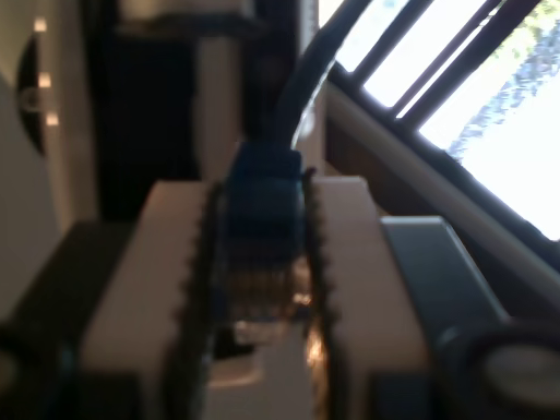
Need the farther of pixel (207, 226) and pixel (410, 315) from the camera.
pixel (207, 226)
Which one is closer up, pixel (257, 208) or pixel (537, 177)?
pixel (257, 208)
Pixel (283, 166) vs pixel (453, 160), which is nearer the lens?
pixel (283, 166)
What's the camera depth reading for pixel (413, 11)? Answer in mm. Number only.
2358
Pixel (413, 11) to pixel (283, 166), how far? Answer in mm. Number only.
2372
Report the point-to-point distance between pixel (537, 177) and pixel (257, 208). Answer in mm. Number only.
2418
